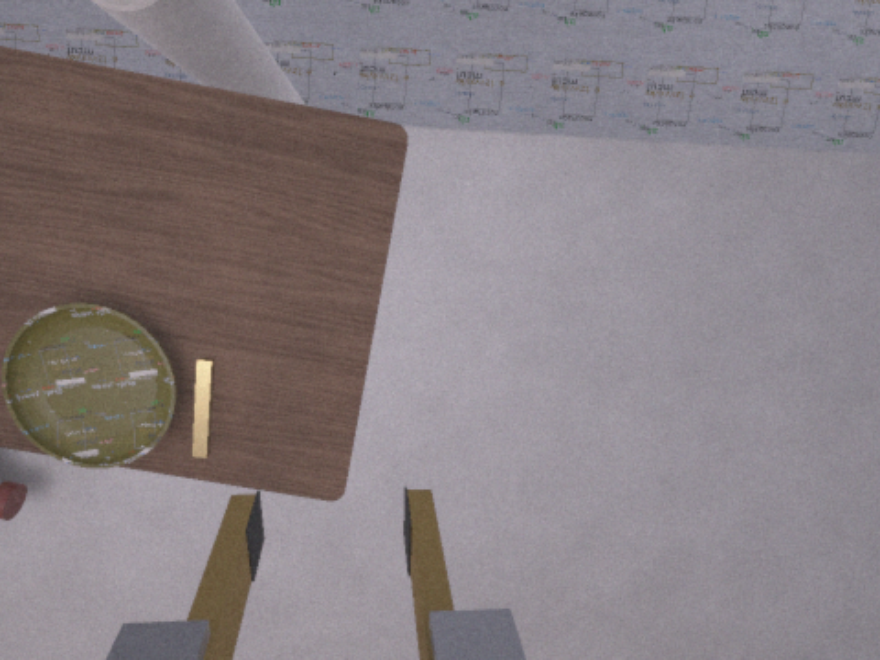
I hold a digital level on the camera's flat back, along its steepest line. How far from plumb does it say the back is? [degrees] 77
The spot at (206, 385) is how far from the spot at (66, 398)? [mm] 126
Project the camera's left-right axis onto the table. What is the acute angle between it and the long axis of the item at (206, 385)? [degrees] 82
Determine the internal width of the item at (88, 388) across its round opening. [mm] 138
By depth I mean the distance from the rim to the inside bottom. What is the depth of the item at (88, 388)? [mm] 16
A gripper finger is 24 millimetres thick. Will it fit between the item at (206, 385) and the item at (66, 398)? no
